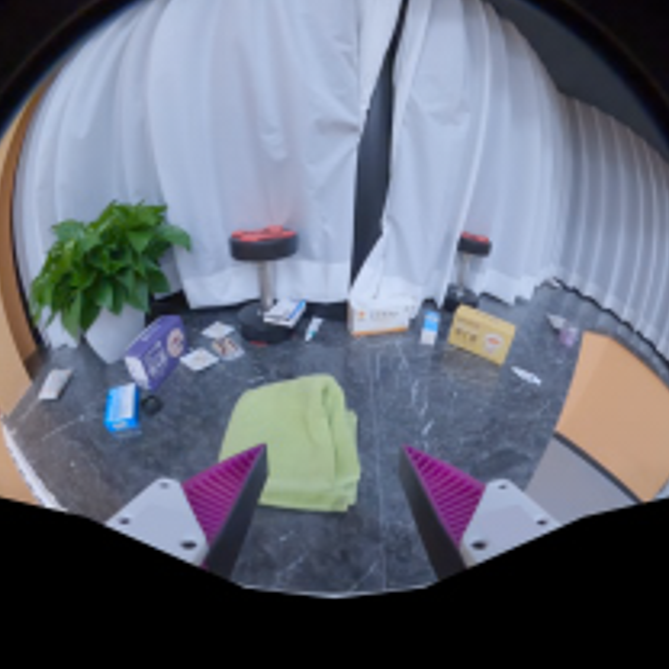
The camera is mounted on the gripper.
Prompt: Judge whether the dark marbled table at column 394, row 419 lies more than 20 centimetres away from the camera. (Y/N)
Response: Y

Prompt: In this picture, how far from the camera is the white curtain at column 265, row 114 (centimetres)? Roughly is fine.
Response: 43

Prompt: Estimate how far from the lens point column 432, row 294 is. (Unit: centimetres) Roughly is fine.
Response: 90

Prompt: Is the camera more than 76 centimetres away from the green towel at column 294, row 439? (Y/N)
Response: N

